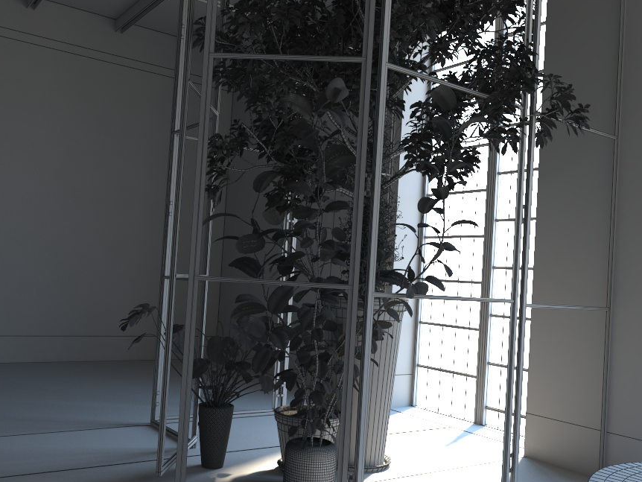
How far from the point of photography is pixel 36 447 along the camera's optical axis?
4165 millimetres

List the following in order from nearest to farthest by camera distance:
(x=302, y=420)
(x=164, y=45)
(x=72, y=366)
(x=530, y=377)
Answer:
(x=302, y=420) → (x=530, y=377) → (x=72, y=366) → (x=164, y=45)

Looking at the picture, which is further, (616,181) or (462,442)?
(462,442)

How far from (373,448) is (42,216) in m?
5.41

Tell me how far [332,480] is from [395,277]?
1.20m

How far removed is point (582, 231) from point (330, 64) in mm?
2126

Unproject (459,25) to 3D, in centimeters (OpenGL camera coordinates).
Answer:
(89, 140, -435)

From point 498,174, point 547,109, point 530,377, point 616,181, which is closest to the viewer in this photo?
point 547,109

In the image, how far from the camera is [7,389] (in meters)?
5.99

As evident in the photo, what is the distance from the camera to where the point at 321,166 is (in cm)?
370

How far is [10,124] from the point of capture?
7616 mm

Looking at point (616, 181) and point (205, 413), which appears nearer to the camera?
point (205, 413)

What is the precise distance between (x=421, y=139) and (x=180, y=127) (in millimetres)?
1435

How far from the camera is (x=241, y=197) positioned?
29.3 feet

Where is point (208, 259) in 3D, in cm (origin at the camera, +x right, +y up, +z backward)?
(-76, -12, -440)

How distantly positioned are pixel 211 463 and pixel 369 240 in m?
1.80

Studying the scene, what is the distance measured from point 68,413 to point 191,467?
1737 millimetres

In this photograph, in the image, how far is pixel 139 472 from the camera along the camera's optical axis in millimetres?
3793

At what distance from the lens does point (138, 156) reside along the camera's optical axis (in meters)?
8.54

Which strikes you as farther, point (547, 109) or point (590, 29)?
point (590, 29)

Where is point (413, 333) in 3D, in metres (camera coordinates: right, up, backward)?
(0.92, -0.92, -6.56)

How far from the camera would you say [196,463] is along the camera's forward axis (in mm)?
4053

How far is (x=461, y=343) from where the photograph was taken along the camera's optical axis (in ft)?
20.1
